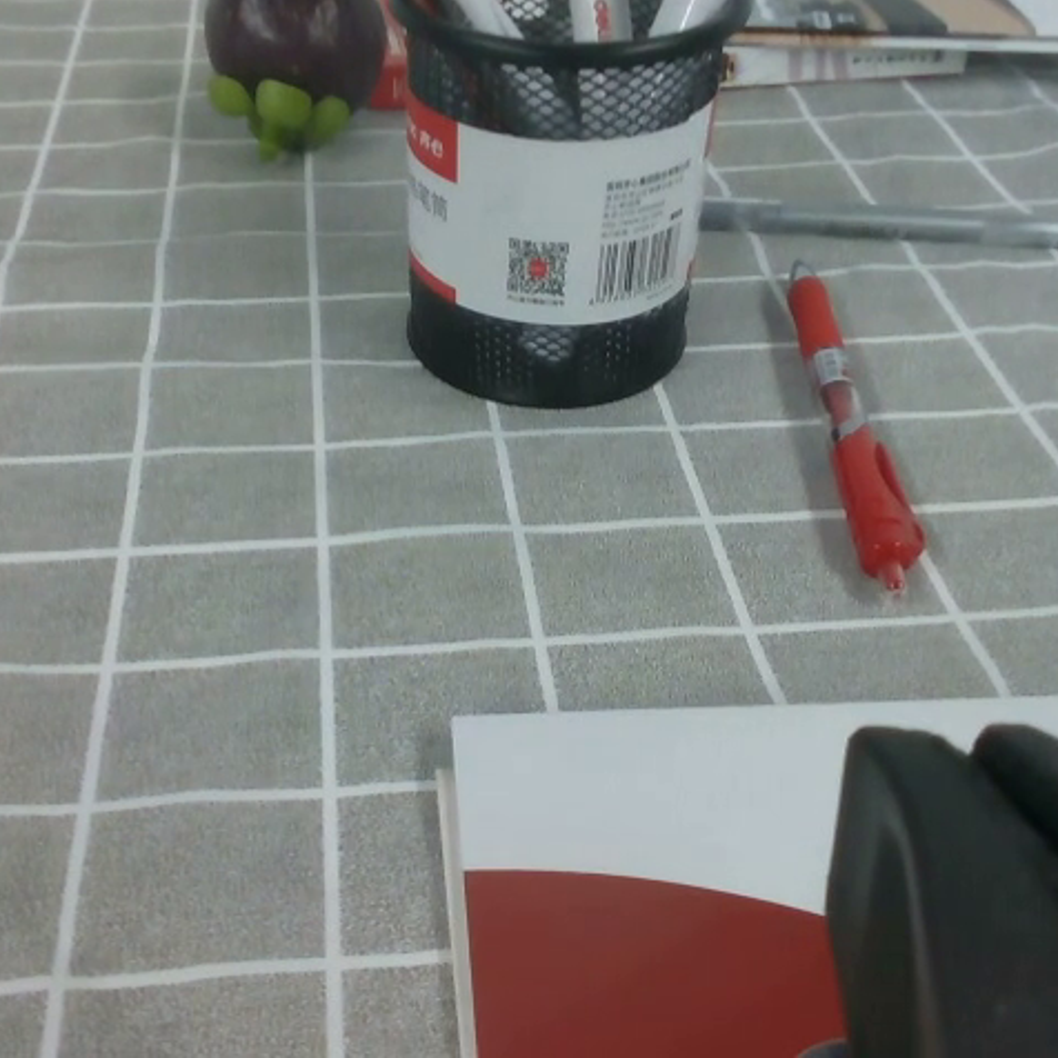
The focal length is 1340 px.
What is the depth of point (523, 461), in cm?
35.7
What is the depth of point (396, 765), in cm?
27.9
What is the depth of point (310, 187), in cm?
47.7
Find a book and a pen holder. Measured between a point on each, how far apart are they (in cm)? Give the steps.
Book: at (636, 856), depth ≈ 25.7 cm
Pen holder: at (559, 152), depth ≈ 32.7 cm
Gap across the image ≈ 15.5 cm
Depth gap = 32.7 − 25.7 = 7.0 cm
Distance = √(gap across the image² + depth gap²) = √(15.5² + 7.0²) = 17.0 cm
